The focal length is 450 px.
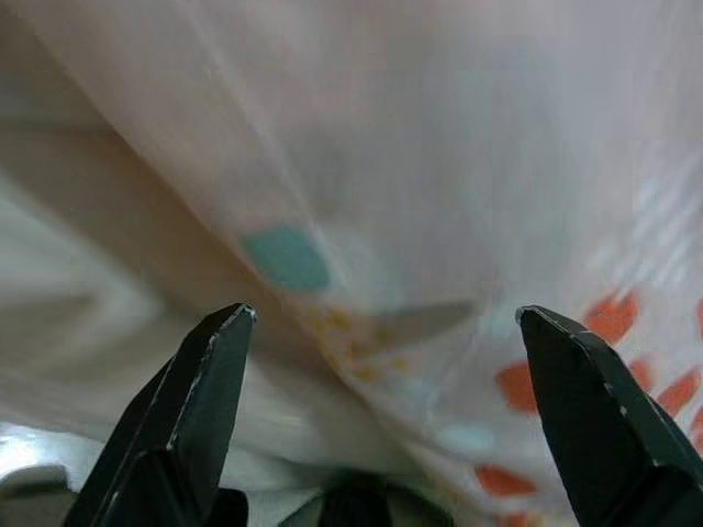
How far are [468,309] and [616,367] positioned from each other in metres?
0.049

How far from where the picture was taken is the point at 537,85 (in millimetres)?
92

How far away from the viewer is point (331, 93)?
0.087 meters

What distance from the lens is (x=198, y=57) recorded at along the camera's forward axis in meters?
0.080

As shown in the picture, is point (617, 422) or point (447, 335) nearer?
point (617, 422)

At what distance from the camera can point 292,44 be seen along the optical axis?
0.081 meters

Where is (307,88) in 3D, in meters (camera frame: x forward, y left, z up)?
(0.086, 0.009, 0.034)

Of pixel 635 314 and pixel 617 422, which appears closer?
pixel 617 422

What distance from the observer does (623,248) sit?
0.123 m

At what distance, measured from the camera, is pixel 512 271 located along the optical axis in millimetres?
120

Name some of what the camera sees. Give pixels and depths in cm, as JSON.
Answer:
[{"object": "pink dotted fabric pillow", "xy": [417, 165], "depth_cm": 9.8}]

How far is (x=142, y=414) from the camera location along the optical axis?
0.071 metres

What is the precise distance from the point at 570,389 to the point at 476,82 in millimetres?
64

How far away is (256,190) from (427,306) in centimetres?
5.8

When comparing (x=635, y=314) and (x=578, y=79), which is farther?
(x=635, y=314)

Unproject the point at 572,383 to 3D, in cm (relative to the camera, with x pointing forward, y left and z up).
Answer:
(8.7, -4.3, -2.4)

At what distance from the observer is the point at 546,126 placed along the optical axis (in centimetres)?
9.7
